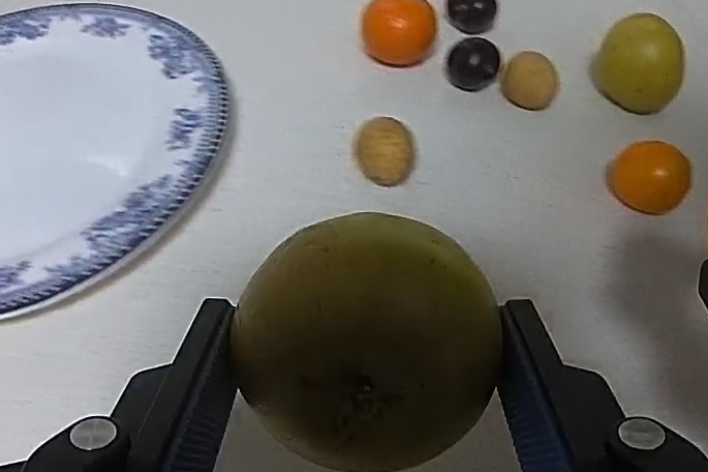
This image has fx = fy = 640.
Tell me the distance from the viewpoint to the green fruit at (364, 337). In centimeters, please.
9.5 cm
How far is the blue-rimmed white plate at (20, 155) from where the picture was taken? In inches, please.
10.4 in
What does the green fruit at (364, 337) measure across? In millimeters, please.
46 mm
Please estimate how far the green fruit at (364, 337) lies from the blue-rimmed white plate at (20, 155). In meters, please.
0.234 m
